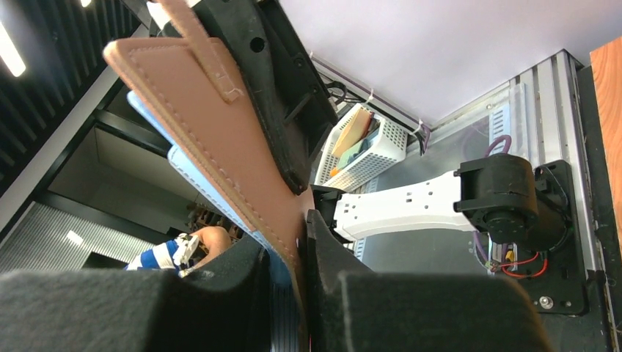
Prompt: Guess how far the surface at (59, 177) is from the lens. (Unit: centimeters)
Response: I'd say 344.6 cm.

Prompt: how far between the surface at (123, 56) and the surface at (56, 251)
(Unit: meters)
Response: The distance is about 4.131 m.

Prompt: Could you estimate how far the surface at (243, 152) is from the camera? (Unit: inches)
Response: 4.1 in from the camera.

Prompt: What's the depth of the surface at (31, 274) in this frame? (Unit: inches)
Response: About 1.3 in.

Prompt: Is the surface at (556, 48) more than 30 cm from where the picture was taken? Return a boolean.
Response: True

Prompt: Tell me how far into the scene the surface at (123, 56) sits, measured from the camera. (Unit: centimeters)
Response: It's roughly 6.6 cm from the lens.

